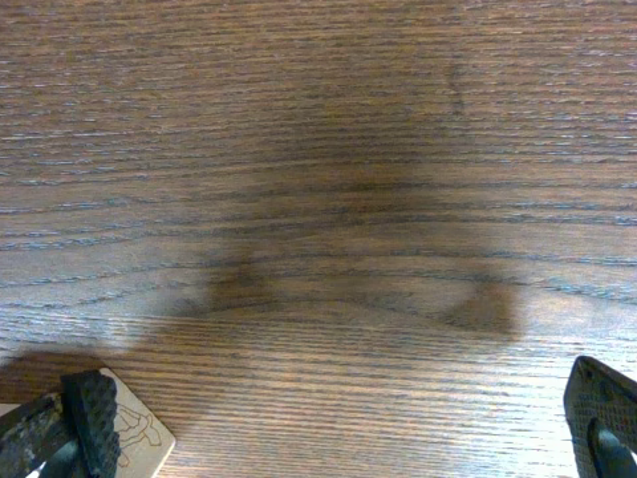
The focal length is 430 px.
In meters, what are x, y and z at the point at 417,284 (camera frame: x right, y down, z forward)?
(0.025, 0.012, 0.110)

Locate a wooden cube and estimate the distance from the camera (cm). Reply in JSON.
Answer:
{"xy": [140, 432], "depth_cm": 11.8}

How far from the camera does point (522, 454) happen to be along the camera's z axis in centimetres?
11.5

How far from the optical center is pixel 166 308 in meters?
0.116

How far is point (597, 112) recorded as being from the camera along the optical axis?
0.100 m

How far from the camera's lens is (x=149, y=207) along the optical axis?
11.2cm

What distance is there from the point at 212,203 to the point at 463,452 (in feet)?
0.312

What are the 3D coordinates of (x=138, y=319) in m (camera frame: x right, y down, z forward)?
(-0.049, 0.022, 0.118)

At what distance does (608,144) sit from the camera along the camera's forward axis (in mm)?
101

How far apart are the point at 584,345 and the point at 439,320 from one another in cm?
3.8

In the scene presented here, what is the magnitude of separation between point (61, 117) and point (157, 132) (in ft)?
0.083

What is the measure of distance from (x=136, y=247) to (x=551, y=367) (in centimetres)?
11.3

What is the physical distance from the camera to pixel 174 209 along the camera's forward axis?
0.367ft

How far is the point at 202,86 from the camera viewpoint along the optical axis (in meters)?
0.106

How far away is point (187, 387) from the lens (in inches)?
4.72
